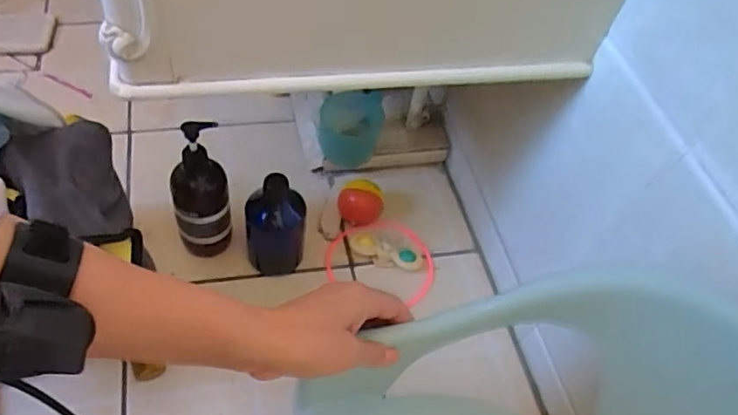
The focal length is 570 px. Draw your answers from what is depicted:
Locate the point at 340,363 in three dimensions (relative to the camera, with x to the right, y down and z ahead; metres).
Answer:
(-0.020, 0.103, 0.371)

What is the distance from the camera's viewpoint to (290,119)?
1.03 metres

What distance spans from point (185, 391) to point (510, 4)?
0.55 m

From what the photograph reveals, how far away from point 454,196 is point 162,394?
55.2 centimetres

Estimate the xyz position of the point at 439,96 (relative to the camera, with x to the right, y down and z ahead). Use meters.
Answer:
(0.113, -0.183, 0.998)

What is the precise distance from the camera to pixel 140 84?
49.8 cm

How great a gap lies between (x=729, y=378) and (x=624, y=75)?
30.6 cm

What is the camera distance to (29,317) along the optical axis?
0.849 ft

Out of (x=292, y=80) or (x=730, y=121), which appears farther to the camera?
(x=292, y=80)

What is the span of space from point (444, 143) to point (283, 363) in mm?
689

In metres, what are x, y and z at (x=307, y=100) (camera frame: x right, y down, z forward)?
(-0.110, -0.181, 1.001)

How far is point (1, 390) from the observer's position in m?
0.62

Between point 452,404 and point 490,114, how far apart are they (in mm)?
459

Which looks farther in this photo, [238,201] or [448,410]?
[238,201]

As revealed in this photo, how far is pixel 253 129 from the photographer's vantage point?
1.01m

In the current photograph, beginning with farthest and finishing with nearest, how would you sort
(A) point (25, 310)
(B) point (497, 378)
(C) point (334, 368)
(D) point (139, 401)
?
(B) point (497, 378)
(D) point (139, 401)
(C) point (334, 368)
(A) point (25, 310)

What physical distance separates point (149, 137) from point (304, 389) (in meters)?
0.65

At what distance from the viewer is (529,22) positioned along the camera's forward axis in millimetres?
590

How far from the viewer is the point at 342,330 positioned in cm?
36.9

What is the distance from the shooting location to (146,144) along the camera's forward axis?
0.98 meters

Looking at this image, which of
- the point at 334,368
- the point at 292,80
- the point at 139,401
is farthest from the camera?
the point at 139,401

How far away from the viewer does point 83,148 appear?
533mm

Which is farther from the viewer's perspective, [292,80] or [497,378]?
[497,378]
